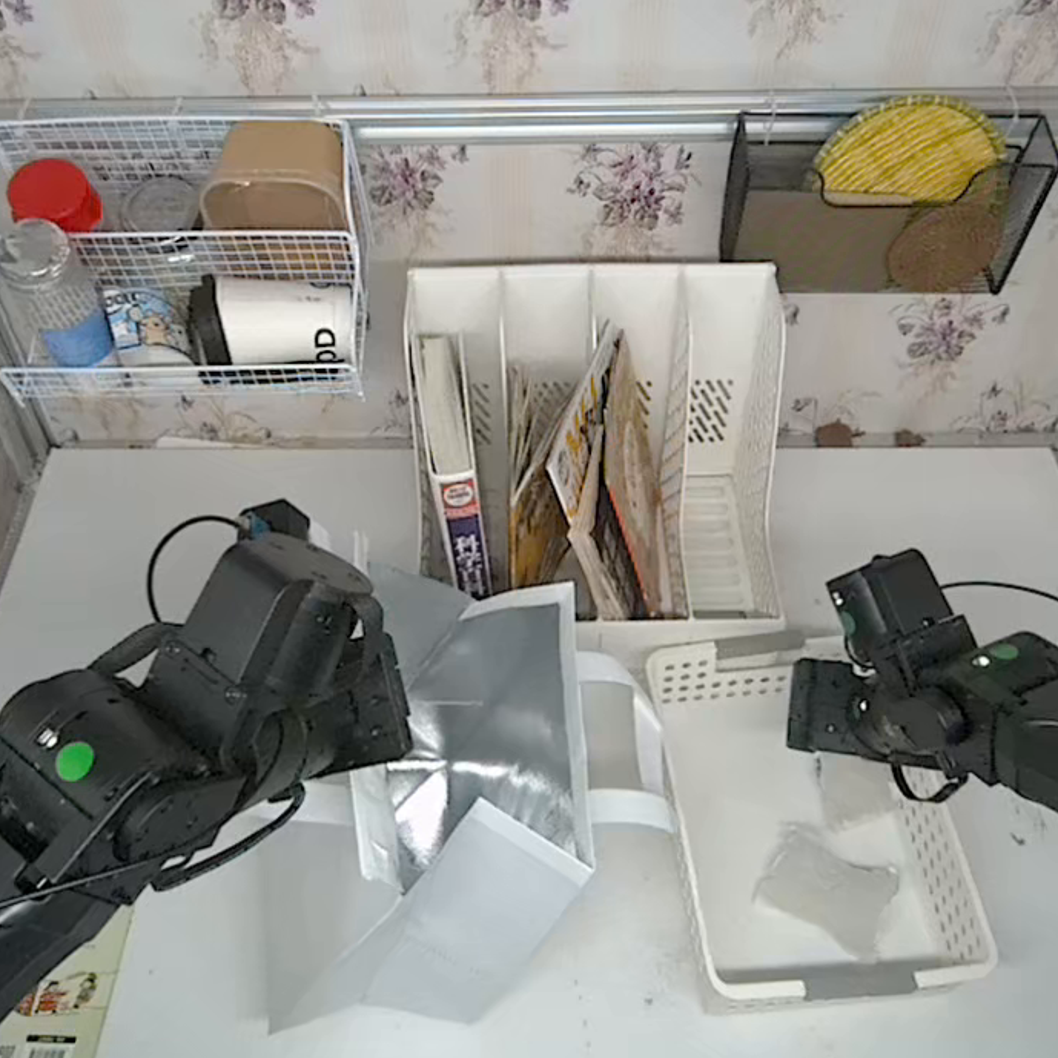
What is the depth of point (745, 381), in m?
1.093
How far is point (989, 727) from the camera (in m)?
0.605
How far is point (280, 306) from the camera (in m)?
0.952
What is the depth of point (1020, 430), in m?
1.276
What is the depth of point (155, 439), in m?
1.251
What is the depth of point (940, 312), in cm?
116.1
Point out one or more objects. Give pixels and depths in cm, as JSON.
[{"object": "colourful history book in organizer", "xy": [630, 558], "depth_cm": 95.5}, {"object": "white black cup", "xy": [232, 320], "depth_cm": 95.8}, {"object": "red white thick book", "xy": [456, 479], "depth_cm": 86.4}, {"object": "brown woven round coaster", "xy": [951, 244], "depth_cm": 98.3}, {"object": "red lidded jar", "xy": [54, 189], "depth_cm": 93.1}, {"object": "clear plastic bottle", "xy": [63, 310], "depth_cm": 92.9}]
